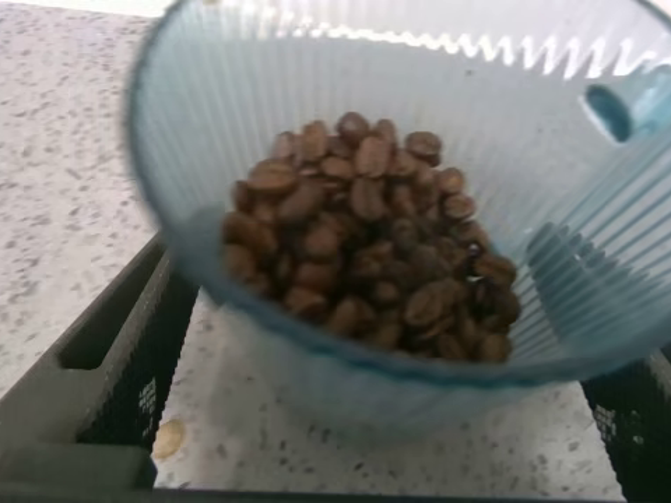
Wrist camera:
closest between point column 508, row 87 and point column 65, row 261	Point column 508, row 87.
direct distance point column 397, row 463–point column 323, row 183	9 cm.
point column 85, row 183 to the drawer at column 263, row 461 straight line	Drawer not visible.
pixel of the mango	Not in view.
